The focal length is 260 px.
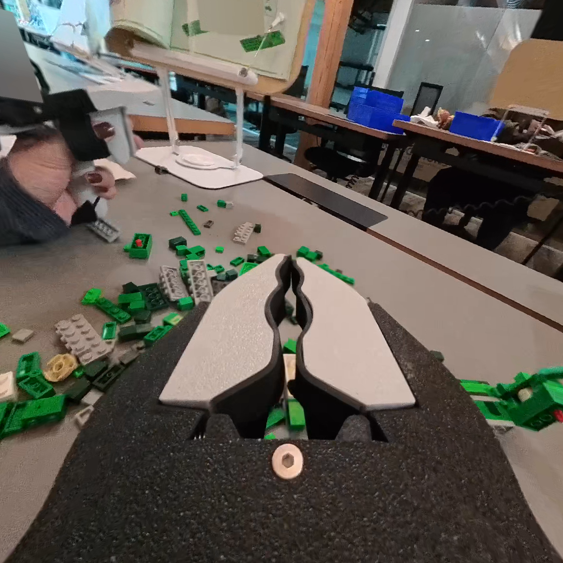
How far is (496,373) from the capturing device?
0.230 metres

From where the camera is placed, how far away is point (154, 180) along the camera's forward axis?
1.416 feet

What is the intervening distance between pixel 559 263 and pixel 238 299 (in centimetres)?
364.8

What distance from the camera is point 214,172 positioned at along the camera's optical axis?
0.506 meters

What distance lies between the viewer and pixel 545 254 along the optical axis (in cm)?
263.4

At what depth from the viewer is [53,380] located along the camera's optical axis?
0.524 ft

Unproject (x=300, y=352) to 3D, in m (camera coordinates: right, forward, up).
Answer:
(0.006, 0.076, -0.021)

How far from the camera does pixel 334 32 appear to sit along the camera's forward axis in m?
2.249

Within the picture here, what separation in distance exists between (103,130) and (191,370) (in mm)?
250

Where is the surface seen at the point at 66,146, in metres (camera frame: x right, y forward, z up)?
(-0.179, 0.226, 0.113)

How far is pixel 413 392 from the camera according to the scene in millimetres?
65

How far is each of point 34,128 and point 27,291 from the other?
0.132 m

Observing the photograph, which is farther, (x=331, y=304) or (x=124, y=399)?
(x=331, y=304)

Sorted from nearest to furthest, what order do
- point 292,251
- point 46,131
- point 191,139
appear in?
point 46,131 → point 292,251 → point 191,139

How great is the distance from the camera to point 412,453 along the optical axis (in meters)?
0.053

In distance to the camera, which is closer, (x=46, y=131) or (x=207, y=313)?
(x=207, y=313)

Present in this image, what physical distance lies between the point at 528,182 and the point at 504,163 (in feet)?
0.509

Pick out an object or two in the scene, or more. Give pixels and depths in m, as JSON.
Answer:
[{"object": "grey table", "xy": [418, 322], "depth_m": 0.267}, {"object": "white stand", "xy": [197, 165], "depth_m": 0.506}, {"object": "black table insert", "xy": [326, 199], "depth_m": 0.516}, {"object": "small green partly built model", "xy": [528, 403], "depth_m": 0.166}]
